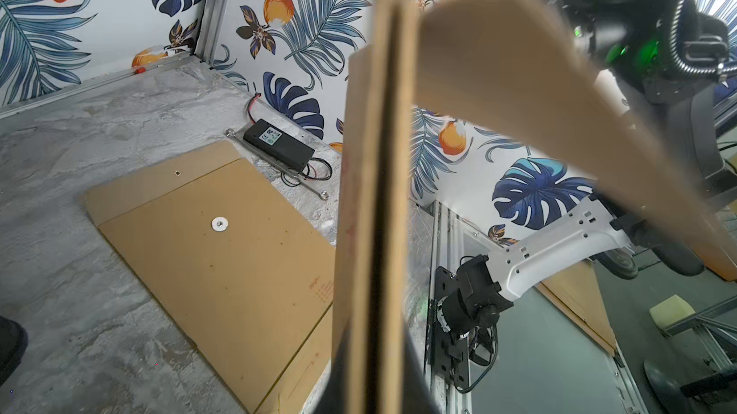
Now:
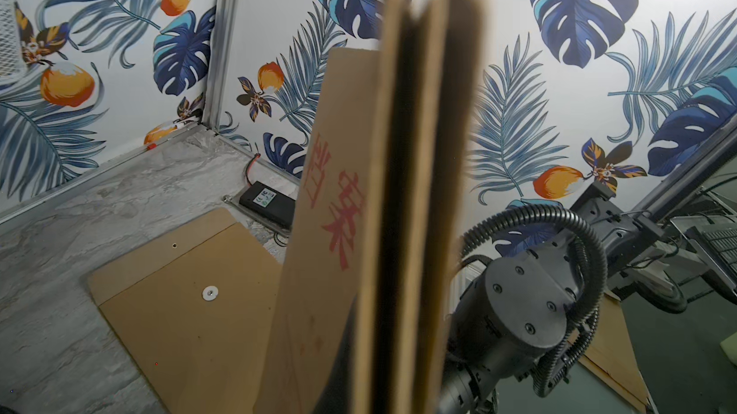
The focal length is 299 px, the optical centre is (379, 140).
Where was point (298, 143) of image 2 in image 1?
[303, 86]
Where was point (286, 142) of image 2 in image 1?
[288, 84]
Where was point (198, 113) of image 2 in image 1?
[190, 43]
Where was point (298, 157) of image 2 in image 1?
[300, 101]
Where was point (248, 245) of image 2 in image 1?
[256, 181]
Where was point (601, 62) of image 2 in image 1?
hidden
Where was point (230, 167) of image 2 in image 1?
[229, 102]
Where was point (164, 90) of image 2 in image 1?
[158, 7]
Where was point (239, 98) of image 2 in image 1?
[239, 31]
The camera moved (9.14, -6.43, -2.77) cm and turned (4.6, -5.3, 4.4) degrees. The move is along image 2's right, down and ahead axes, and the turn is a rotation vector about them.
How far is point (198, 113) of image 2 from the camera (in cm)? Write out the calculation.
Same point in image 1: (190, 43)
Lens distortion: small
Corrected for the turn = (190, 43) rotated by (-4.6, 5.3, -4.4) degrees = (225, 86)
Disparity in x = 225 - 198 = 27 px
Pixels from centre = 225 - 379 = -154 px
Depth = (focal length * move right - pixels from centre * move ahead) / disparity = (299 * 9.14 - (-154) * (-2.77)) / 27 = (2732.86 - 426.58) / 27 = 2306.28 / 27 = 85.4 cm
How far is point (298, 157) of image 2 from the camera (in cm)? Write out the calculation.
Same point in image 1: (300, 101)
Lens distortion: small
Corrected for the turn = (300, 101) rotated by (-4.6, 5.3, -4.4) degrees = (328, 131)
Disparity in x = 328 - 298 = 30 px
Pixels from centre = 328 - 379 = -51 px
Depth = (focal length * move right - pixels from centre * move ahead) / disparity = (299 * 9.14 - (-51) * (-2.77)) / 30 = (2732.86 - 141.27) / 30 = 2591.59 / 30 = 86.4 cm
